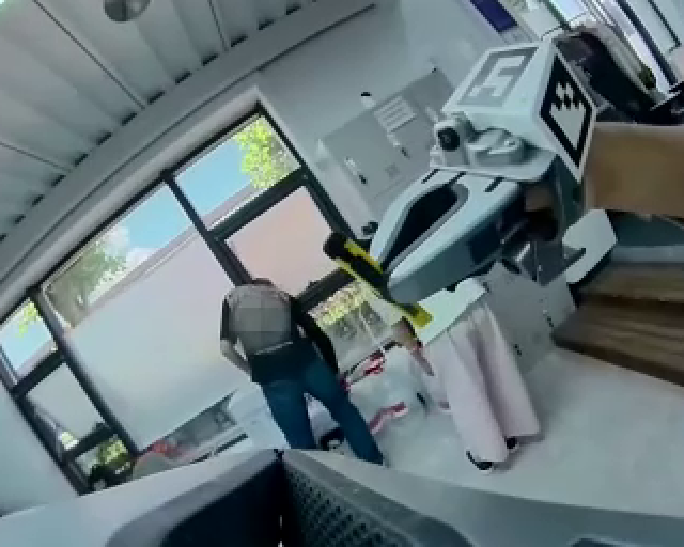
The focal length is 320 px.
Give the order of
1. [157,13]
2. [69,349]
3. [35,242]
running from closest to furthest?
[157,13], [35,242], [69,349]

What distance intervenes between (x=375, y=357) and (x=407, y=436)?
0.681 meters

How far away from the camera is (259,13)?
2112mm

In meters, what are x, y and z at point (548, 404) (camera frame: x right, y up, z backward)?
(1.322, -0.795, -1.845)

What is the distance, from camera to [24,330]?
7.849ft

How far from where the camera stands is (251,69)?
234.6cm

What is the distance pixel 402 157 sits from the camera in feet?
6.922

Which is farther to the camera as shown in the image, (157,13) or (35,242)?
(35,242)

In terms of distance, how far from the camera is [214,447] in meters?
2.769

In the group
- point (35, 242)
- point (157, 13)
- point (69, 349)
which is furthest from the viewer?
point (69, 349)

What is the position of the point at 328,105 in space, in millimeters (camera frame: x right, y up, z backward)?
(-78, 1397, -2549)

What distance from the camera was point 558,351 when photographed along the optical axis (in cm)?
223.9

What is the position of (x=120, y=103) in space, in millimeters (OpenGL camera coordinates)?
(-1612, 1336, -1932)

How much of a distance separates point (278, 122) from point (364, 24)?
1230 millimetres

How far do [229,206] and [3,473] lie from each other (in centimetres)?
399.8

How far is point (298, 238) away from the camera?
2.888 meters

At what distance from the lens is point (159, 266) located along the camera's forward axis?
2.643m

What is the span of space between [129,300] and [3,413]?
6.596ft

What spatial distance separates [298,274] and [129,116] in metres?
1.996

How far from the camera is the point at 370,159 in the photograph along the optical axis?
6.827 feet

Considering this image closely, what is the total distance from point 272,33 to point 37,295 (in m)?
3.386

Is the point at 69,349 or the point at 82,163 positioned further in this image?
the point at 69,349

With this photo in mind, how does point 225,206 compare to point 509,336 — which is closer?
point 509,336
